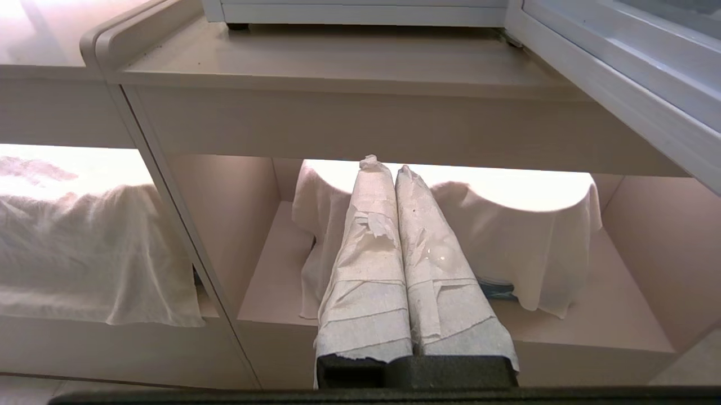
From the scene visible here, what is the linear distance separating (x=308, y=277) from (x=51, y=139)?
0.465 meters

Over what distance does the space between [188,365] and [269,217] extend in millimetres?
411

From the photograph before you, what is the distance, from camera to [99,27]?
374 millimetres

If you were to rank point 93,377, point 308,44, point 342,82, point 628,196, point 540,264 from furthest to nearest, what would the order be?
point 93,377, point 628,196, point 540,264, point 308,44, point 342,82

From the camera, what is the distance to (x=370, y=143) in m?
0.413

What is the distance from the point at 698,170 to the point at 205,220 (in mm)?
574

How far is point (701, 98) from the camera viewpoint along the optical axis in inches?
7.40

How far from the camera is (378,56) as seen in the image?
395mm

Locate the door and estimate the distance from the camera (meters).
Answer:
(620,62), 0.239 meters

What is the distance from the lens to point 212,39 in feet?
1.436

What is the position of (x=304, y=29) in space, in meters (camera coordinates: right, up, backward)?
(-0.073, 0.220, -0.460)

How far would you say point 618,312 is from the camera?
28.58 inches

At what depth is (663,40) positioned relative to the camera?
8.43 inches

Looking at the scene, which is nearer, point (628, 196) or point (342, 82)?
point (342, 82)

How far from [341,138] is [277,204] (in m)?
0.559

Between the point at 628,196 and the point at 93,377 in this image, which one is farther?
the point at 93,377

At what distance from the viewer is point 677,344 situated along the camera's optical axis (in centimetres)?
65.9

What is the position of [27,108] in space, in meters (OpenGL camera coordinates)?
(-0.383, 0.109, -0.415)
